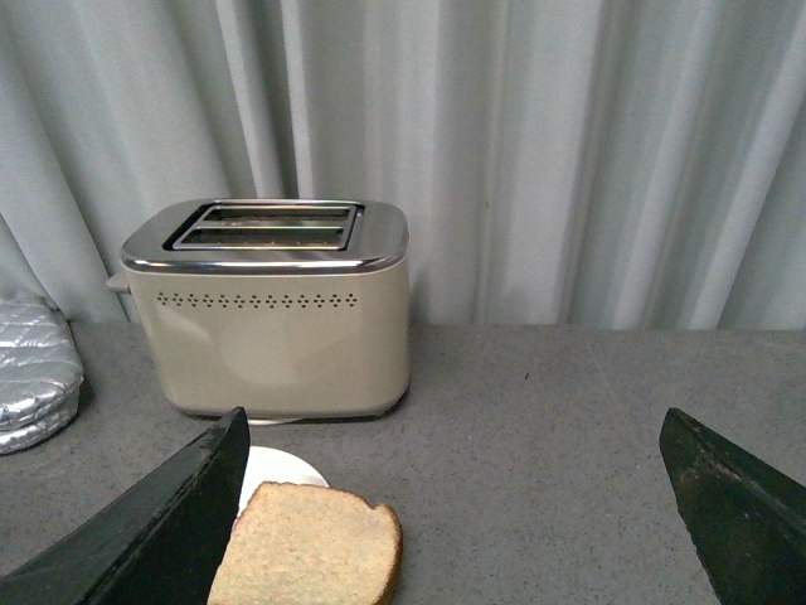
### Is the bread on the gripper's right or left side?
left

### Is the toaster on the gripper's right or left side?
left

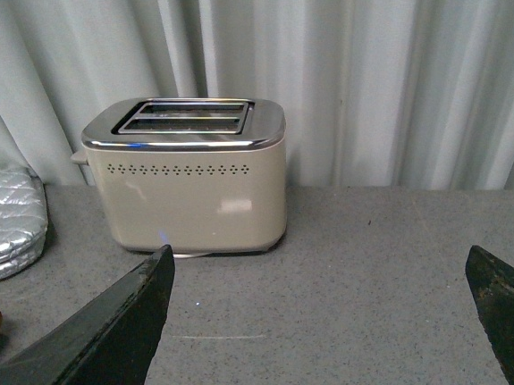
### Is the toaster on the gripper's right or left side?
left

